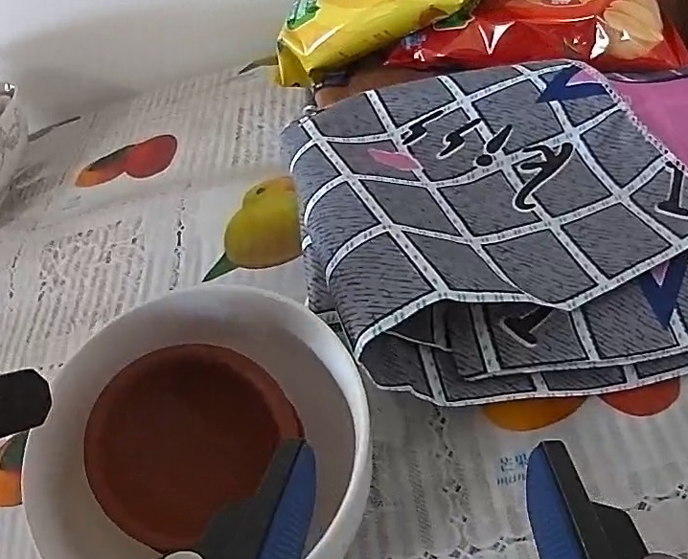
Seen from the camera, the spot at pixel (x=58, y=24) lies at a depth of 45.4 centimetres.
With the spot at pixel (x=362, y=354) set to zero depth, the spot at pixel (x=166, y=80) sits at 31.4 centimetres.
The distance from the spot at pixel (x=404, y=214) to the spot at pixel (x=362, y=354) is 6.5 centimetres.
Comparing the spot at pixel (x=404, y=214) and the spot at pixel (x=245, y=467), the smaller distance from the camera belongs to the spot at pixel (x=245, y=467).
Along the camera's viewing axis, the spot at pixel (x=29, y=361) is 29.8 centimetres out.
